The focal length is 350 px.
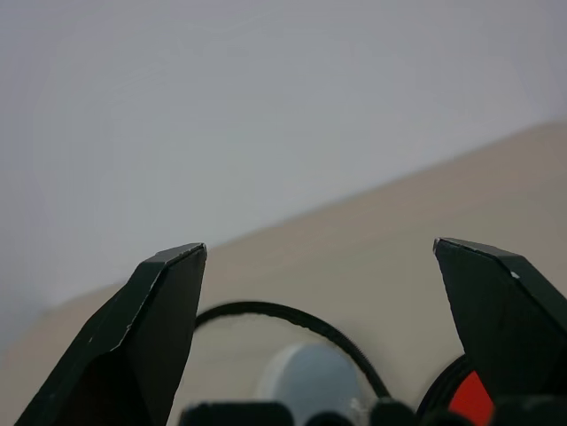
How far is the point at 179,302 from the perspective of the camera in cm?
8.0

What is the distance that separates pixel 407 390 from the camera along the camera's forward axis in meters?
0.234

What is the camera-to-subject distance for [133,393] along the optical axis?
6.1 centimetres

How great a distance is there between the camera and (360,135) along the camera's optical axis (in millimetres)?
527

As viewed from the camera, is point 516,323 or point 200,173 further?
point 200,173

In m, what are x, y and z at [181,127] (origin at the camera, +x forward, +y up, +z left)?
(0.533, 0.130, 0.149)

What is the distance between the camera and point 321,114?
515mm

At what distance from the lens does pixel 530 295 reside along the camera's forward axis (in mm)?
65

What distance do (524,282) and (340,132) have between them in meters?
0.479

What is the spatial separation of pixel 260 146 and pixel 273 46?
143 mm

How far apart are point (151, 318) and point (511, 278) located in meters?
0.071

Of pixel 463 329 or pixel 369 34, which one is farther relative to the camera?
pixel 369 34

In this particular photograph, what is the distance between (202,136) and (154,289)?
0.495 metres

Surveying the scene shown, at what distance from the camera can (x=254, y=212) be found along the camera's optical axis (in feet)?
1.930

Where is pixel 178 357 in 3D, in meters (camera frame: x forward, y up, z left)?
(0.080, -0.033, 0.023)

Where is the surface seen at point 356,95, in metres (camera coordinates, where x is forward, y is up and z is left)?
(0.502, 0.168, -0.112)

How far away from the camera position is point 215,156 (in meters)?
0.550

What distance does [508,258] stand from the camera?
0.246ft

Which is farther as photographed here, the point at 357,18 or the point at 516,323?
the point at 357,18

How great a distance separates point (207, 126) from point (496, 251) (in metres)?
0.497

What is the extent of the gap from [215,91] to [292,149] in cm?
14.1
